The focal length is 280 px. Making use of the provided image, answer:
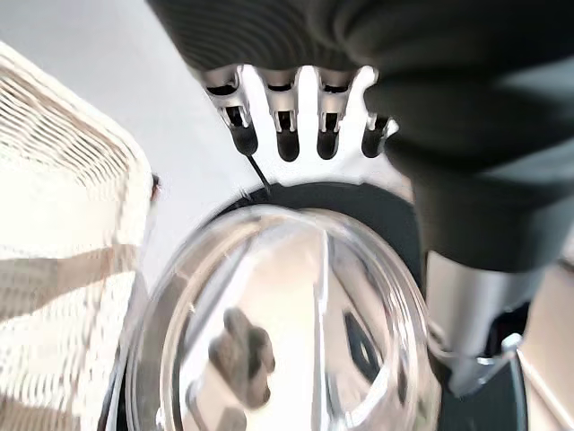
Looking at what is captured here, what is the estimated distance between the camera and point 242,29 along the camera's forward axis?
74 mm

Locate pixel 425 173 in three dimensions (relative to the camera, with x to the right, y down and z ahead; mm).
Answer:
(29, -13, 61)

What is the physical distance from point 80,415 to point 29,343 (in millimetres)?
84

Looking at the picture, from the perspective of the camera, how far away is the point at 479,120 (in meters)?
0.05

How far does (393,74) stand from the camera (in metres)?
0.06

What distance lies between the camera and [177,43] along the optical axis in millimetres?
83

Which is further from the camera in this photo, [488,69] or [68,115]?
[68,115]

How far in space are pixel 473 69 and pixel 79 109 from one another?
0.32m

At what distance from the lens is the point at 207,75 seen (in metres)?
0.10

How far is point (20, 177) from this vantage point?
0.27 m

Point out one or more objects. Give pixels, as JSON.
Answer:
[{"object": "dark ribbed cover", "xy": [270, 30]}]

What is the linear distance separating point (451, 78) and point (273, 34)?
4.9cm

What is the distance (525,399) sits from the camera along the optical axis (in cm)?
18.1

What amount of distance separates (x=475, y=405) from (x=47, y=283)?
361mm

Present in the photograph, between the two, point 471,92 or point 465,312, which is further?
point 465,312

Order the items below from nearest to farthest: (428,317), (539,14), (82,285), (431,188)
(539,14) → (431,188) → (428,317) → (82,285)

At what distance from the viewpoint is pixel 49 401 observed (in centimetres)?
20.4

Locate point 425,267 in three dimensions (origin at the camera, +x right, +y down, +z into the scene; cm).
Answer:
(3.7, 1.0, 7.9)
